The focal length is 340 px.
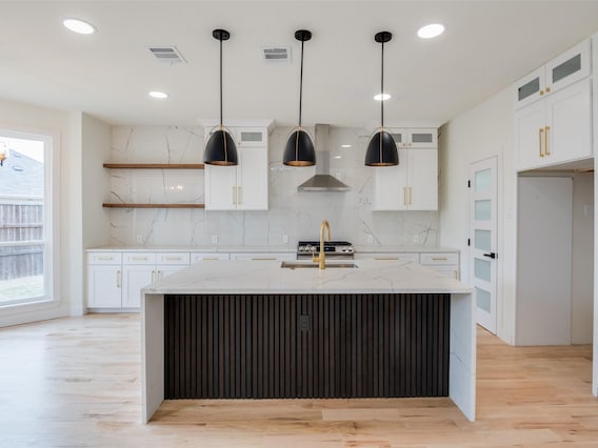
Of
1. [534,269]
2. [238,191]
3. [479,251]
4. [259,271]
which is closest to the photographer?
[259,271]

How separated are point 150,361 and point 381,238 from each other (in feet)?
12.2

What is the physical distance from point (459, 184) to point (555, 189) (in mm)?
1174

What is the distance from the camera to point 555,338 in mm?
3374

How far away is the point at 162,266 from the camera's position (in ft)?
14.8

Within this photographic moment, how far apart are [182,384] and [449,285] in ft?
6.32

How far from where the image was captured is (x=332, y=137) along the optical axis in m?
5.04

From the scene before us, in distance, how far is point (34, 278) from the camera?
4275mm

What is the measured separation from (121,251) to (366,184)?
351cm

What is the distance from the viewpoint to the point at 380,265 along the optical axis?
2971mm

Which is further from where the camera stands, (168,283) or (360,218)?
(360,218)

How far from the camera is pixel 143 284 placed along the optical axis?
15.0 ft

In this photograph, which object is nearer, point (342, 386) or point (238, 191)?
point (342, 386)

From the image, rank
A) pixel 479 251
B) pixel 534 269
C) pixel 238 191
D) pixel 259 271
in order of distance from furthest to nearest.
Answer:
pixel 238 191, pixel 479 251, pixel 534 269, pixel 259 271

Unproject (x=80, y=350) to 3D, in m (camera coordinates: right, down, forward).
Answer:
(-2.08, 1.21, 3.29)

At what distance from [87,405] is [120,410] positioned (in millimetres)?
264

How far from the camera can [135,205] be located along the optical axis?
4.82 m

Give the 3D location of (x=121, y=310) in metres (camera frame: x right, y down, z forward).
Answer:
(-2.37, 1.16, 4.61)

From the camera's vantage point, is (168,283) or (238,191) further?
(238,191)

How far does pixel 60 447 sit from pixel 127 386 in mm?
690

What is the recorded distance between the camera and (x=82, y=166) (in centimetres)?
444

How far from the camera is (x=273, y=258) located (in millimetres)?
4479

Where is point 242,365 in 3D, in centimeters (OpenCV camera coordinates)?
(-40, 100, 241)
